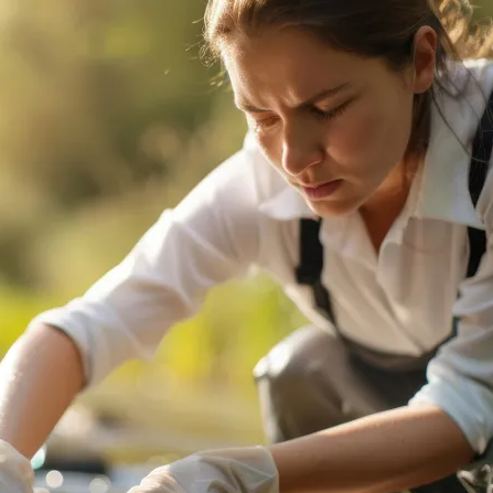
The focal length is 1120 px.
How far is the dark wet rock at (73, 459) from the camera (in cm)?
252.9
